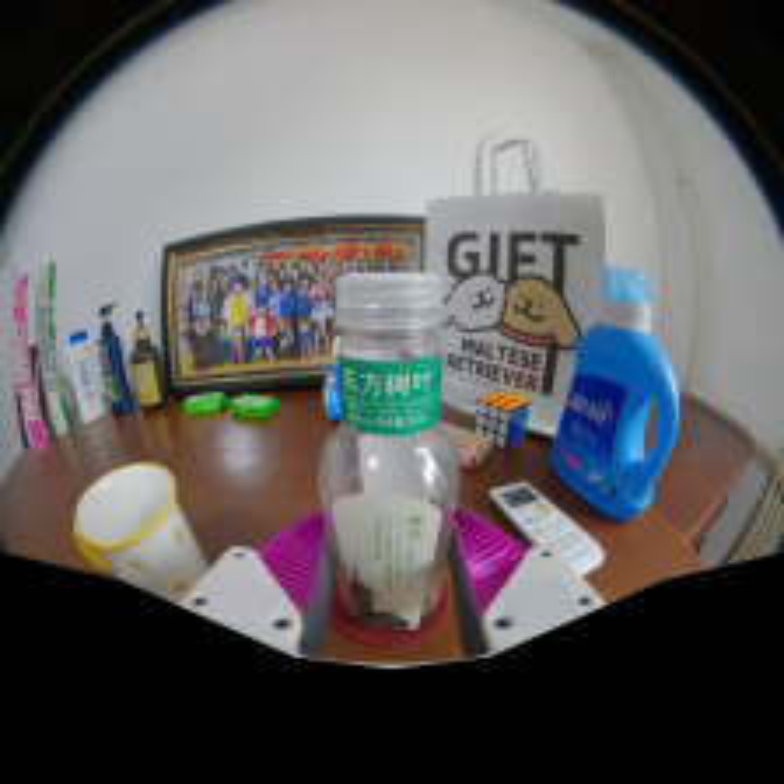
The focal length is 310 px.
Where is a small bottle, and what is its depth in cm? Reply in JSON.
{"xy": [386, 474], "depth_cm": 10.1}
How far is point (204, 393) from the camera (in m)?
0.545
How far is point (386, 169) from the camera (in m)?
0.550
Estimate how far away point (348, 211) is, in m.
0.572
